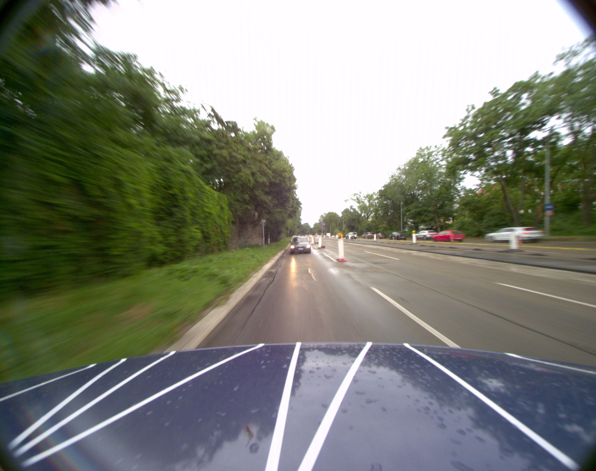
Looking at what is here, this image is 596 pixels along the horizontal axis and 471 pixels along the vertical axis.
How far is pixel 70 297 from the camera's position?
499cm

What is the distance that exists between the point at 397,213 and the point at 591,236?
113 feet

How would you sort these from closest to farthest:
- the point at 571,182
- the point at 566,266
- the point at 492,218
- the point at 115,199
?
the point at 115,199
the point at 566,266
the point at 492,218
the point at 571,182

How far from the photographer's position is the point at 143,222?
6.99 metres

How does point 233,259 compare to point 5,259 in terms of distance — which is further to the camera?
point 233,259

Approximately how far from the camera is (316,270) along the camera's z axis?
962 cm

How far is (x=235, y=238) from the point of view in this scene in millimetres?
18884

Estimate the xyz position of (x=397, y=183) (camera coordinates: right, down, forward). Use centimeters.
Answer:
(1993, -1101, 4249)

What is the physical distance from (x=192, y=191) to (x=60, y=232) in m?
5.60

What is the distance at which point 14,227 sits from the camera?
13.4ft

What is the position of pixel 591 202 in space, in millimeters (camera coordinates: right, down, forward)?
(26046, -3118, 18643)

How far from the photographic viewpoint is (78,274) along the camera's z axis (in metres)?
5.03

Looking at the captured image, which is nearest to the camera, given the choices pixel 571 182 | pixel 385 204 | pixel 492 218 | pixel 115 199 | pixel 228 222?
pixel 115 199

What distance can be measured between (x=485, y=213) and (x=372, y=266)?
29.2 m

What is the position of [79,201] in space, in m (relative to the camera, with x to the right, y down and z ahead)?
(-5.49, -0.90, 5.23)

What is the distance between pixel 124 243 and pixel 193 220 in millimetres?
4341

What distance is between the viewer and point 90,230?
525cm

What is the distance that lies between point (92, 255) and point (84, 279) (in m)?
0.60

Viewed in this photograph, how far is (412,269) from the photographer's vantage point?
28.5 feet

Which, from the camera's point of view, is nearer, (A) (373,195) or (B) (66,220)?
(B) (66,220)

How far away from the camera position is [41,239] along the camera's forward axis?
14.6 feet

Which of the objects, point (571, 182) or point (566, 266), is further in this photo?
point (571, 182)

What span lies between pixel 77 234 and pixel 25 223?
90 cm
